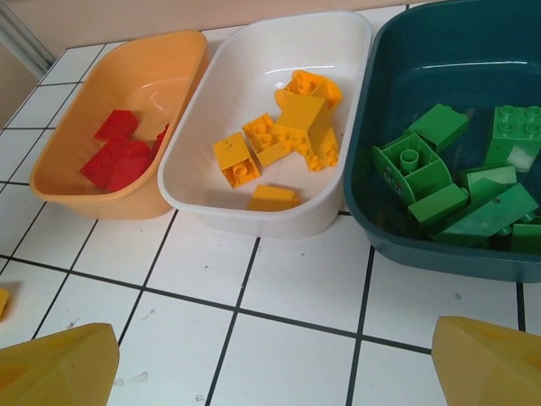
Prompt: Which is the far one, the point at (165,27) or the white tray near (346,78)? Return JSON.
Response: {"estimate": "point at (165,27)"}

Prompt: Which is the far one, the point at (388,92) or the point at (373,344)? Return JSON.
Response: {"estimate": "point at (388,92)"}

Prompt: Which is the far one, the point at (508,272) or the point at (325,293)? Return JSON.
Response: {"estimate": "point at (325,293)"}

